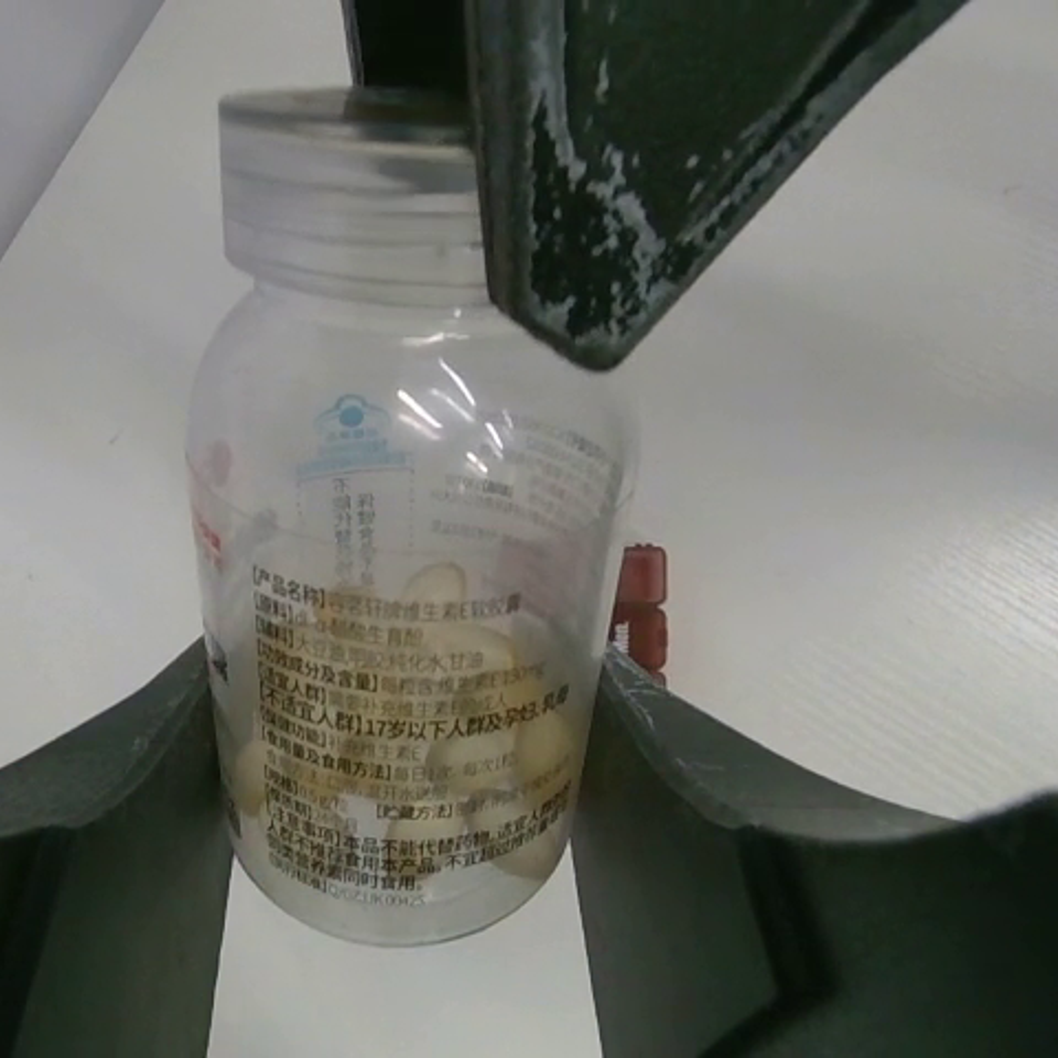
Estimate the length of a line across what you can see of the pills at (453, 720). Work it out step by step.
Real size ≈ 3.6 cm
Edge pixels: (270, 720), (569, 720)
Apparent size = 569 - 270 = 299 px
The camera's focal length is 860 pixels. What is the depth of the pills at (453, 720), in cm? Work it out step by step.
Depth = focal length * real size / apparent size = 860 * 3.6 / 299 = 10.4 cm
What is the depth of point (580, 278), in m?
0.075
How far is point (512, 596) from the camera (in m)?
0.090
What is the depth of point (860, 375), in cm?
39.6
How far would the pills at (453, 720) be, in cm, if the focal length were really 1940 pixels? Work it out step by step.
Depth = focal length * real size / apparent size = 1940 * 3.6 / 299 = 23.4 cm
